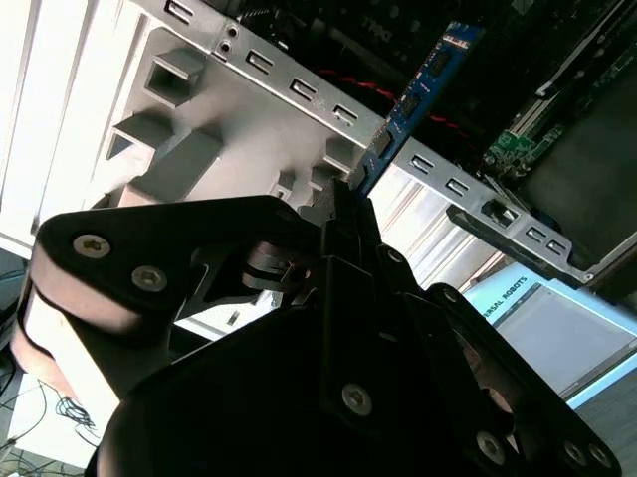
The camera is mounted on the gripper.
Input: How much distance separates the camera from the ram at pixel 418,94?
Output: around 145 millimetres
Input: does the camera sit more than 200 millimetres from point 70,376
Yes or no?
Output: no
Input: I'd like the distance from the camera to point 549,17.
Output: around 274 millimetres
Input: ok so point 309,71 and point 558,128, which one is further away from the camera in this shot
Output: point 558,128
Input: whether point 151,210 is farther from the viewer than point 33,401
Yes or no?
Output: no
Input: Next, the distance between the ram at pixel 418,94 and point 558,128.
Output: around 251 millimetres
